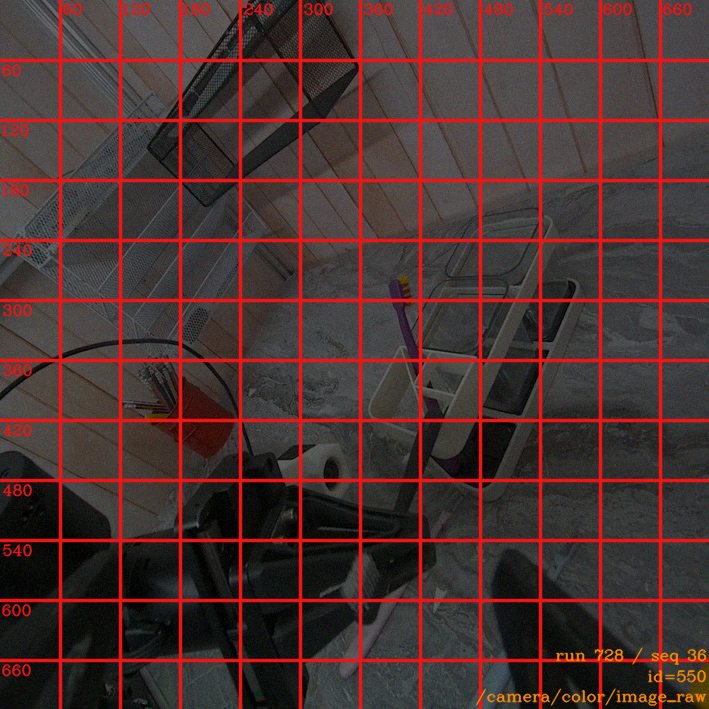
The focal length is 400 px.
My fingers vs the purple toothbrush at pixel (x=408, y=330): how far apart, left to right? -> 0.086 meters right
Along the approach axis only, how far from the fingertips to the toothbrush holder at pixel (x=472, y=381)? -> approx. 0.212 meters
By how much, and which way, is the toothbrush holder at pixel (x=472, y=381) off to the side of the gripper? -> 0.128 meters right
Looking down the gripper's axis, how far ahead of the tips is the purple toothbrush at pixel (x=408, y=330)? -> approx. 0.268 meters
